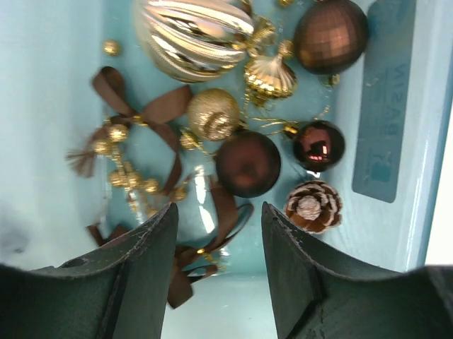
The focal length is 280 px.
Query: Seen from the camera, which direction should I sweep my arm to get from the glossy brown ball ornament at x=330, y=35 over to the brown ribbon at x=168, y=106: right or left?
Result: left
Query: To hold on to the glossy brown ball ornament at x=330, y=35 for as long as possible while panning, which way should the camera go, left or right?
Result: right
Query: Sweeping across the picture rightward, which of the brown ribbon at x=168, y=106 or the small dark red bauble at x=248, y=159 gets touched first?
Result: the brown ribbon
